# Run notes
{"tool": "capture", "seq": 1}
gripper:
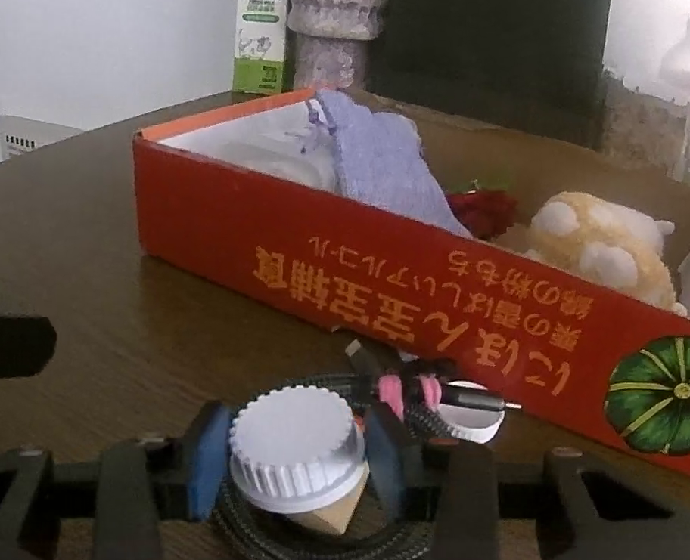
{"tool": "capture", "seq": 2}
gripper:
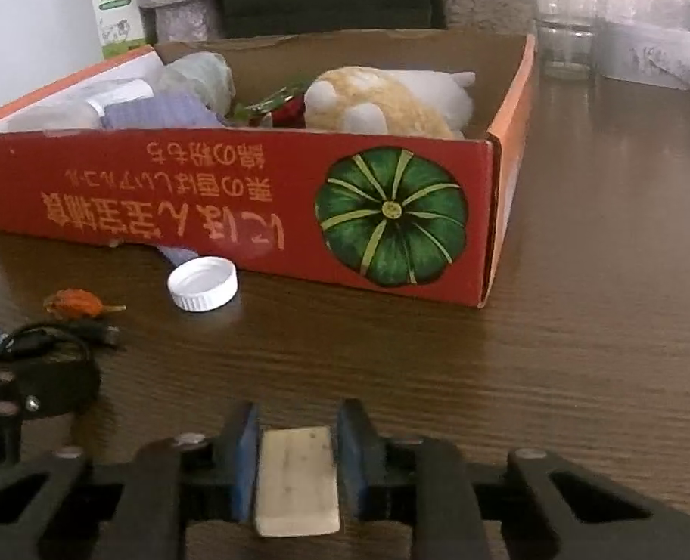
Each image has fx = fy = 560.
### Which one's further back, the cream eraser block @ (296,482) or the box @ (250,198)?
Looks like the box.

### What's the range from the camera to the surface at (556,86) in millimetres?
About 507 mm from the camera.

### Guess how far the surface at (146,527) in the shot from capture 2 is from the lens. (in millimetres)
The depth is 64 mm.

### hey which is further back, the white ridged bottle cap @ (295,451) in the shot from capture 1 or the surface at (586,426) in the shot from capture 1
The surface at (586,426) in the shot from capture 1 is the more distant one.

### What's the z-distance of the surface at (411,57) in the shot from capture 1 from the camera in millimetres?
Maybe 634 mm.

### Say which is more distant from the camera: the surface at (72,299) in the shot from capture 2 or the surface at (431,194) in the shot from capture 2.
Looks like the surface at (72,299) in the shot from capture 2.

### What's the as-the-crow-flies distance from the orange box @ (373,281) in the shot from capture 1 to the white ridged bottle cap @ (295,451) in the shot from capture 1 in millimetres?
Straight line: 124 mm.

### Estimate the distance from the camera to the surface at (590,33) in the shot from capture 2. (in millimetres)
Approximately 523 mm.

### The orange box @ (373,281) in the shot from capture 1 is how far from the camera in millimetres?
245 mm from the camera.

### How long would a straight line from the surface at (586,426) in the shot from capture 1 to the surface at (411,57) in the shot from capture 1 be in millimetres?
Close to 528 mm.

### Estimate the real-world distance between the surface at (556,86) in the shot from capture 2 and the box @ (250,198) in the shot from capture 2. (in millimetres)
They're about 404 mm apart.

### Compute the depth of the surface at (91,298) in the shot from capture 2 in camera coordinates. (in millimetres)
It's roughly 235 mm from the lens.

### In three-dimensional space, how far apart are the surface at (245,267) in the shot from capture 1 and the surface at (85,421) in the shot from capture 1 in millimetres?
My estimate is 114 mm.

